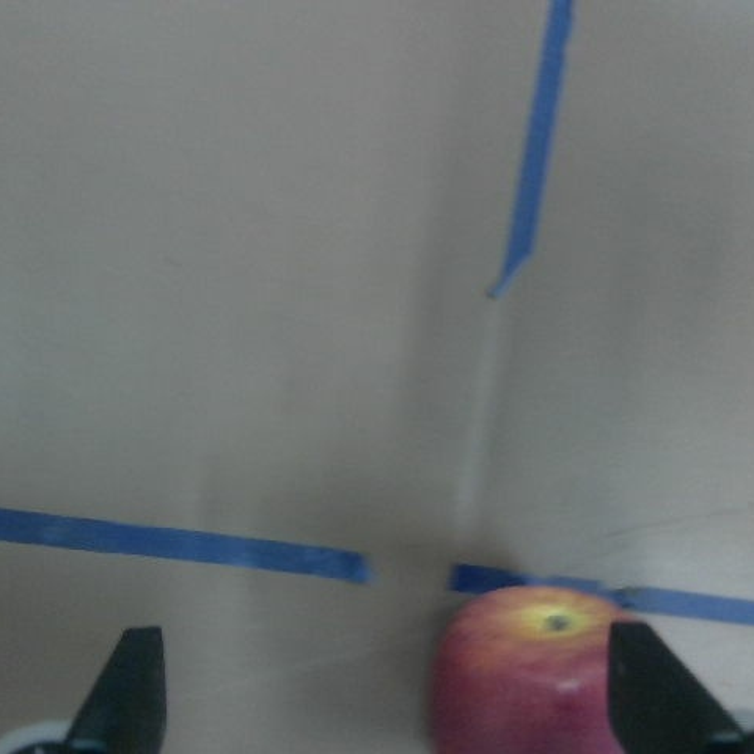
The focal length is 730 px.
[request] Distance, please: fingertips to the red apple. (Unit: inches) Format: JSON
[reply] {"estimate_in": 3.2}
